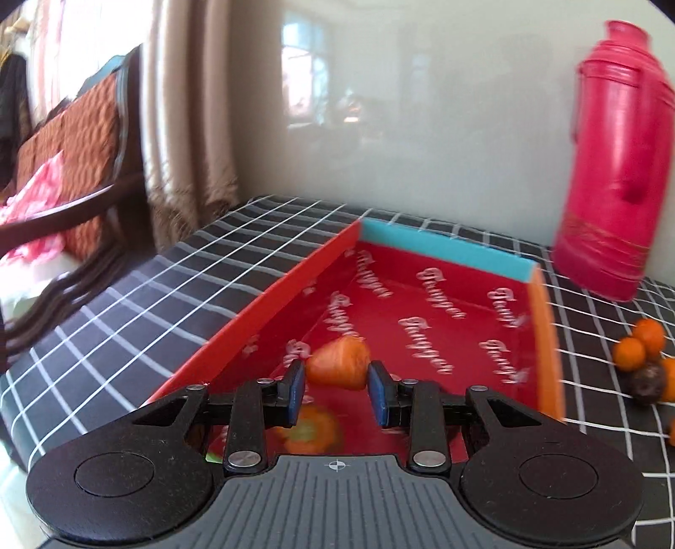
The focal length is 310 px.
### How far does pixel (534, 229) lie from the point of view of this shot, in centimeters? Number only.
41.8

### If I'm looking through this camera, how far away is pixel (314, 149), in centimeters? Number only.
51.6

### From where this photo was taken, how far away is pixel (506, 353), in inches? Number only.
8.5

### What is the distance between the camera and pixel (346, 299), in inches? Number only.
10.8

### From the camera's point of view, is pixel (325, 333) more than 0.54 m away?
No.

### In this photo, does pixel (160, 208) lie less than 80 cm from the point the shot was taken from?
Yes.

